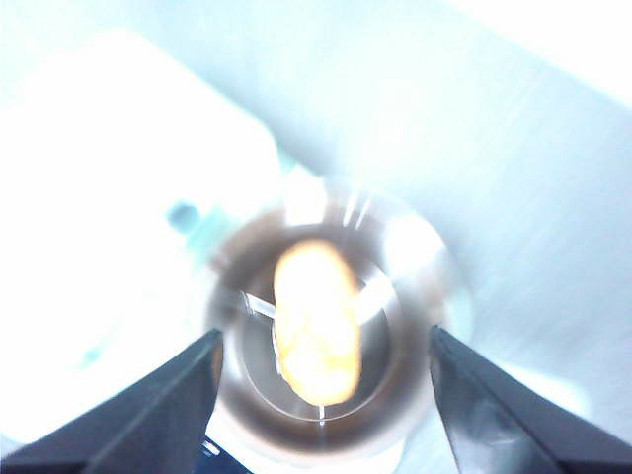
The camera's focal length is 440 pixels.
Farther one, the spot at pixel column 455, row 345 or the spot at pixel column 372, row 314?

spot at pixel column 372, row 314

Tell me the distance from the viewpoint to the spot at pixel column 573, row 434. Answer in cm. Digits only.

7.2

Looking at this photo, what's the depth of the spot at pixel column 150, row 444? Answer in cm. Digits only.

8.1

What's the camera's distance to the spot at pixel column 28, row 227? Answer in cm. Digits only.

30.4

What is the depth value of the spot at pixel column 172, row 168? Answer in cm. Digits only.

31.6

Determine the distance from the spot at pixel column 28, row 227 to the spot at pixel column 372, row 314. Answer in cm. Digits only.

24.4

Estimate depth: the spot at pixel column 581, row 414. Answer in cm. Digits only.

37.6

